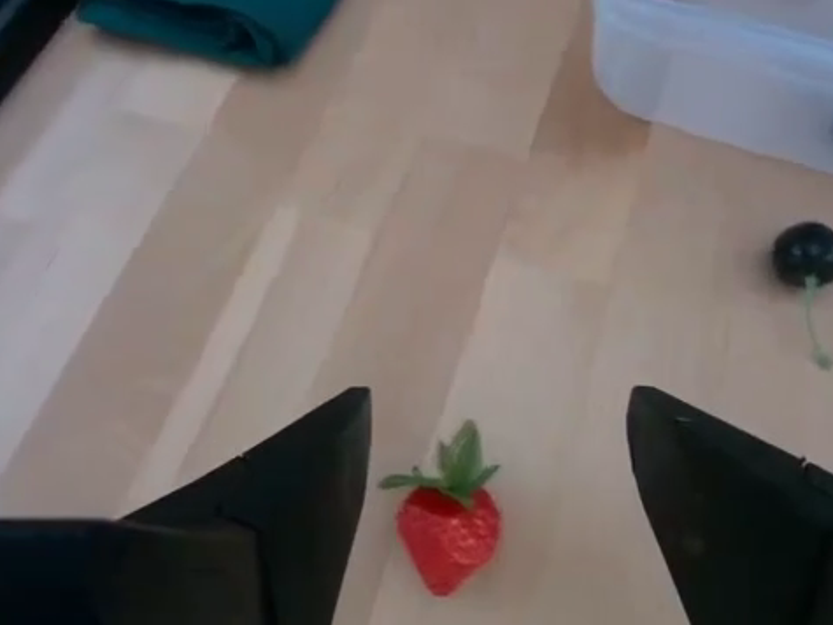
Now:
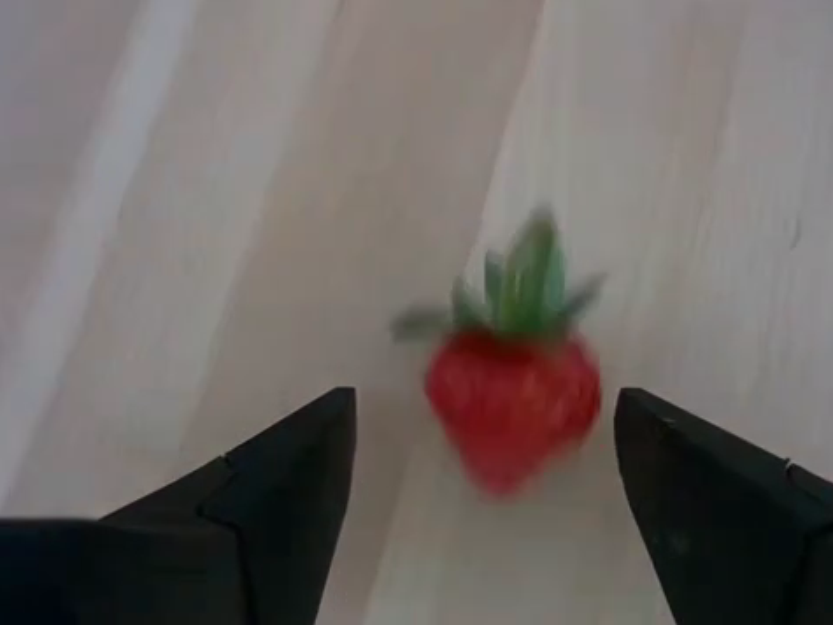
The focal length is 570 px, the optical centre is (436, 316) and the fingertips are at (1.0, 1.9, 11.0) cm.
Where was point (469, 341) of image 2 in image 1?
[423, 495]
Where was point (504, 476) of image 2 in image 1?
[443, 584]
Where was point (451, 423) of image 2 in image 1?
[412, 549]
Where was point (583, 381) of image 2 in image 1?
[485, 524]
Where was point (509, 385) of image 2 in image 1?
[447, 525]
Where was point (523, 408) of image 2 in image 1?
[451, 539]
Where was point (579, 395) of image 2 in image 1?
[483, 533]
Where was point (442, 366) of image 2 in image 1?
[407, 511]
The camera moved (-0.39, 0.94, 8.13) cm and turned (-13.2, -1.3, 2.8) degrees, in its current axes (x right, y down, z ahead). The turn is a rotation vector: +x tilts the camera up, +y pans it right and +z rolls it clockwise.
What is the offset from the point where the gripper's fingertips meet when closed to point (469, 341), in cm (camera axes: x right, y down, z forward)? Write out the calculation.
In image 1: (423, 495)
Lens distortion: small
Without the rotation = (423, 495) rotated by (13.2, 1.3, -2.8) degrees = (442, 358)
Disparity in x = 442 - 469 = -27 px
Pixels from centre = 442 - 436 = 6 px
Depth = (focal length × move right - pixels from centre × move ahead) / disparity = (570 × (-0.39) - 6 × 8.13) / (-27) = (-222.3 - 48.78) / (-27) = -271.08 / (-27) = 10.0 cm
Right of the camera = (x - centre x) × depth / focal length = (469 - 436) × 10.0 / 570 = 0.6 cm
Down from the camera = (y - centre y) × depth / focal length = (341 - 316) × 10.0 / 570 = 0.4 cm
From the fingertips = (right, down, depth) - fingertips = (0.6, 0.4, 10.0) - (1.0, 1.9, 11.0) = (-0.4, -1.5, -1.0) cm
If I closed now, would that point be between the fingertips? maybe
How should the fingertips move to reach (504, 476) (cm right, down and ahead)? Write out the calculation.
In image 1: (443, 584)
Lens distortion: small
Without the rotation = (443, 584) rotated by (13.2, 1.3, -2.8) degrees = (464, 436)
Disparity in x = 464 - 504 = -40 px
Pixels from centre = 464 - 436 = 28 px
Depth = (focal length × move right - pixels from centre × move ahead) / disparity = (570 × (-0.39) - 28 × 8.13) / (-40) = (-222.3 - 227.64) / (-40) = -449.94 / (-40) = 11.2 cm
Right of the camera = (x - centre x) × depth / focal length = (504 - 436) × 11.2 / 570 = 1.3 cm
Down from the camera = (y - centre y) × depth / focal length = (476 - 316) × 11.2 / 570 = 3.1 cm
From the fingertips = (right, down, depth) - fingertips = (1.3, 3.1, 11.2) - (1.0, 1.9, 11.0) = (0.3, 1.2, 0.2) cm
If I closed now, would that point be between the fingertips? maybe
